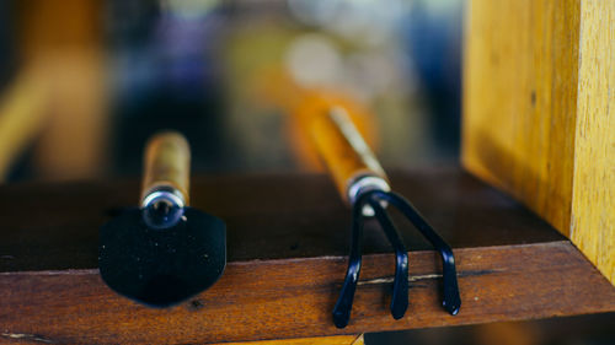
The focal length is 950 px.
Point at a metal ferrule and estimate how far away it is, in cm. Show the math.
Location: (164, 197)
Endpoints: (143, 198), (183, 198)
Apparent size = 183 - 143 = 40 px
Actual size ≈ 1.7 cm
Distance from the camera = focal length × actual size / apparent size = 950 × 1.7 / 40 = 40.4 cm
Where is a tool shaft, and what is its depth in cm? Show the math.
Location: (345, 151)
Endpoints: (322, 113), (385, 189)
Apparent size = √((385 - 322)² + (189 - 113)²) = 99 px
Actual size ≈ 4.8 cm
Distance from the camera = focal length × actual size / apparent size = 950 × 4.8 / 99 = 46.1 cm
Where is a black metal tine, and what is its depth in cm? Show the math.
Location: (352, 268)
Endpoints: (341, 327), (363, 195)
Apparent size = √((363 - 341)² + (327 - 195)²) = 134 px
Actual size ≈ 5.3 cm
Distance from the camera = focal length × actual size / apparent size = 950 × 5.3 / 134 = 37.6 cm
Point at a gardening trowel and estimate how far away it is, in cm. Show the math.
Location: (162, 235)
Endpoints: (155, 306), (174, 133)
Apparent size = √((174 - 155)² + (306 - 133)²) = 174 px
Actual size ≈ 7.0 cm
Distance from the camera = focal length × actual size / apparent size = 950 × 7.0 / 174 = 38.2 cm
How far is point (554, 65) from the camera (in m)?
0.42
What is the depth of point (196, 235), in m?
0.38
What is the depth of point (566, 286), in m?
0.40
